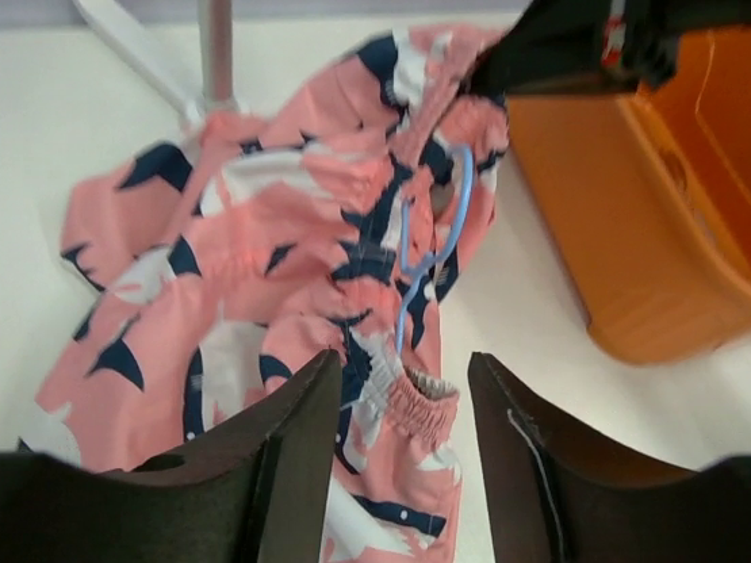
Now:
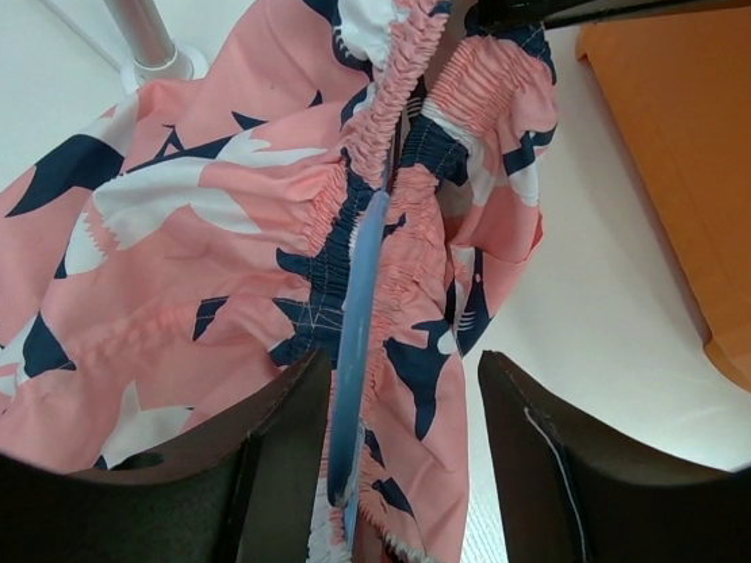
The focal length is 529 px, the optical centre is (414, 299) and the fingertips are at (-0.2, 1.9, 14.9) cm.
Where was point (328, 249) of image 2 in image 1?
[375, 208]
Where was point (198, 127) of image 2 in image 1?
[276, 138]
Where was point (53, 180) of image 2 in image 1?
[146, 169]
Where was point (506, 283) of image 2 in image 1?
[472, 246]
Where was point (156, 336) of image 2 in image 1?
[240, 269]
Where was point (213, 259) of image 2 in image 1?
[288, 218]
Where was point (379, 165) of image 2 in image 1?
[417, 158]
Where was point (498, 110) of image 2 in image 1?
[476, 138]
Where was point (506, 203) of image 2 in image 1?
[476, 193]
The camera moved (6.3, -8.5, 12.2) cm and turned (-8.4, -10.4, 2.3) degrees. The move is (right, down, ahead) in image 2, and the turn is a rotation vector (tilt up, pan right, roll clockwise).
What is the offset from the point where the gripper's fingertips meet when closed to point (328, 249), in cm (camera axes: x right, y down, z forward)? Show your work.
Same point in image 1: (375, 208)
Lens distortion: small
Without the rotation = (375, 208) rotated by (8.4, 10.4, -2.3) degrees = (466, 125)
Parallax in x = 466 - 328 = 138 px
Pixels from centre = 466 - 414 = 52 px
Depth = (focal length · move right - pixels from centre · move ahead) / parallax = (529 · 6.3 - 52 · 12.2) / 138 = (3332.7 - 634.4) / 138 = 2698.3 / 138 = 19.6 cm
Right of the camera = (x - centre x) · depth / focal length = (328 - 414) · 19.6 / 529 = -3.2 cm
Down from the camera = (y - centre y) · depth / focal length = (249 - 299) · 19.6 / 529 = -1.9 cm
Offset = (right, down, depth) - fingertips = (-3.2, -1.9, 19.6) - (-0.2, 1.9, 14.9) = (-3.0, -3.8, 4.7) cm
Would the fingertips close on that exact spot? no
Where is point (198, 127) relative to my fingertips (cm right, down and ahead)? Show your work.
Same point in image 1: (276, 138)
Lens distortion: small
Without the rotation = (276, 138) rotated by (8.4, 10.4, -2.3) degrees = (362, 59)
Parallax in x = 362 - 198 = 164 px
Pixels from centre = 362 - 414 = -52 px
Depth = (focal length · move right - pixels from centre · move ahead) / parallax = (529 · 6.3 - (-52) · 12.2) / 164 = (3332.7 - (-634.4)) / 164 = 3967.1 / 164 = 24.2 cm
Right of the camera ≈ -10.0 cm
Down from the camera ≈ -7.9 cm
Offset = (right, down, depth) - fingertips = (-10.0, -7.9, 24.2) - (-0.2, 1.9, 14.9) = (-9.8, -9.8, 9.3) cm
Would the fingertips close on that exact spot? no
